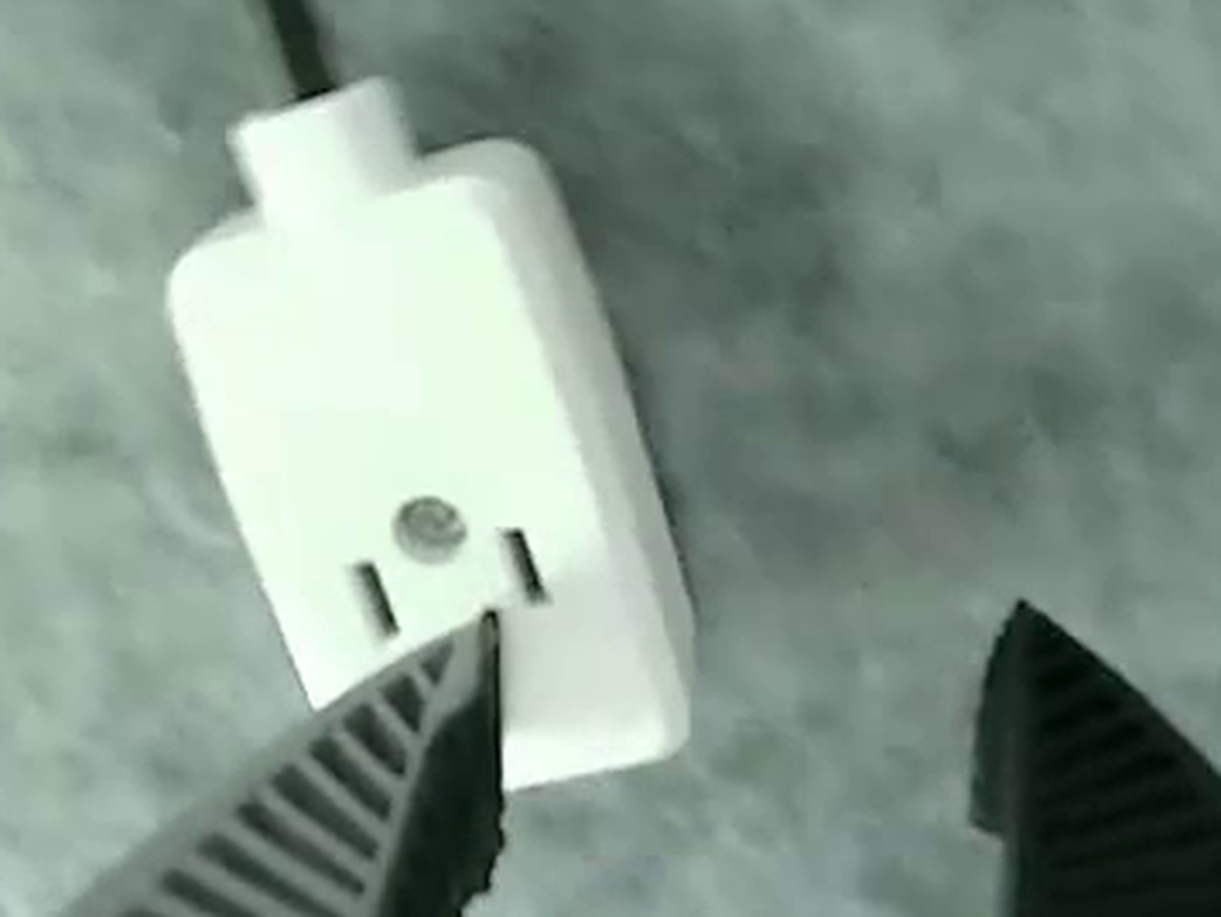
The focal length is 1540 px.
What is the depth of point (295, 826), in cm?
9.8
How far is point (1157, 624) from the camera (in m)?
0.14
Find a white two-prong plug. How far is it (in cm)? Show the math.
Pixel: (395, 333)
Edge pixels: (324, 98), (527, 784)
Apparent size = sqrt((527 - 324)^2 + (784 - 98)^2) = 715 px
Real size ≈ 5.7 cm
Distance = focal length * real size / apparent size = 1540 * 5.7 / 715 = 12.3 cm
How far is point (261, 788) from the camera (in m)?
0.10
